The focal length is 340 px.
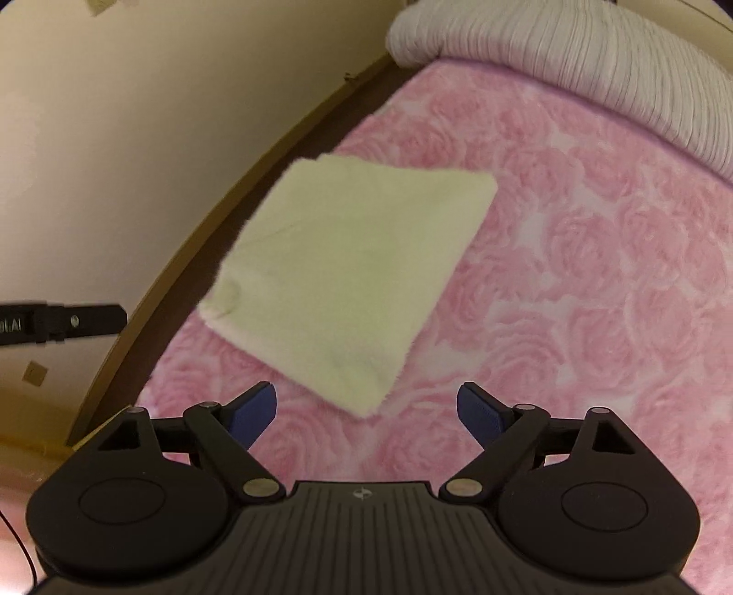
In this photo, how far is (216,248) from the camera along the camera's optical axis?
1.198 m

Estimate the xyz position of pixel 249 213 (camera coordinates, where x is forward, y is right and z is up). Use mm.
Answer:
(1245, -455, 382)

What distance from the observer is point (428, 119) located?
484 mm

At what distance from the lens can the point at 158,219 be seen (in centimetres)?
101.3

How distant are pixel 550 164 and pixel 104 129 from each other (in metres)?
1.130

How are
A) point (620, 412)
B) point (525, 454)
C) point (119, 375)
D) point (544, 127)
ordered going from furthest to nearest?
point (119, 375)
point (544, 127)
point (620, 412)
point (525, 454)

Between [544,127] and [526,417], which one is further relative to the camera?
[544,127]

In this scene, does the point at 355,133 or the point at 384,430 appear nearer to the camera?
the point at 384,430

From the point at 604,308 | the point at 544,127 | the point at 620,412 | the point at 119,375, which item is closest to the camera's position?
the point at 620,412

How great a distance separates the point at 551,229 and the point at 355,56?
1574mm

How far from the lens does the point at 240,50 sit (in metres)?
0.911

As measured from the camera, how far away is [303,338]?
11.87 inches

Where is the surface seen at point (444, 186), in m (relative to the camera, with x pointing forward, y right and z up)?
(0.365, 0.089, 0.141)

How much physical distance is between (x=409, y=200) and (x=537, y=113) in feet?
1.144

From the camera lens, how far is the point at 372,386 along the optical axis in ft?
0.951

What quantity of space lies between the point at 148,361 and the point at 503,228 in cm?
119.3

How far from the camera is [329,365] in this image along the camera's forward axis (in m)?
0.292

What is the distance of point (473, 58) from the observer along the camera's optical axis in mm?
534

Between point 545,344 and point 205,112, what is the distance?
122.4cm

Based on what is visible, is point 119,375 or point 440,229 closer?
point 440,229

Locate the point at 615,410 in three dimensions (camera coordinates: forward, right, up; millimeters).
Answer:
(275, 257, -103)

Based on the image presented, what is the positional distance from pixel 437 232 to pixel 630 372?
0.266m

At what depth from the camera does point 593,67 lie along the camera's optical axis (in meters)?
0.390
